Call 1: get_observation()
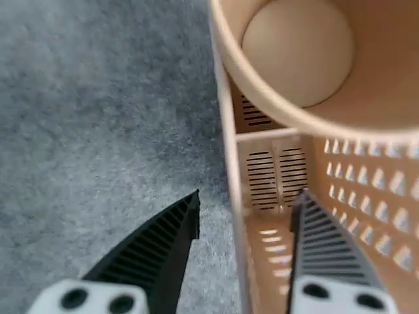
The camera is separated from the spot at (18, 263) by 10 inches.
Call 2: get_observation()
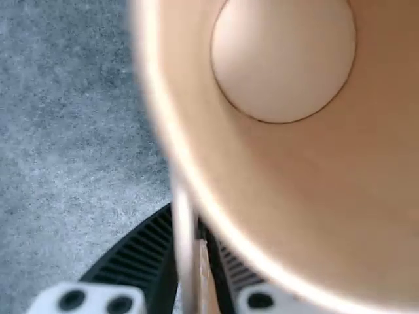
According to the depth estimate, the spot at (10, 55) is 8 inches from the camera.
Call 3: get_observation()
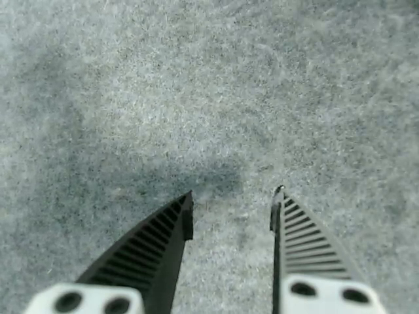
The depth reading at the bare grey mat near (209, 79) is 6 inches.
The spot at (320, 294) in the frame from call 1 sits 3 inches from the camera.
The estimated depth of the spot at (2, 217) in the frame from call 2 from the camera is 9 inches.
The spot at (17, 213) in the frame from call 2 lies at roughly 9 inches from the camera.
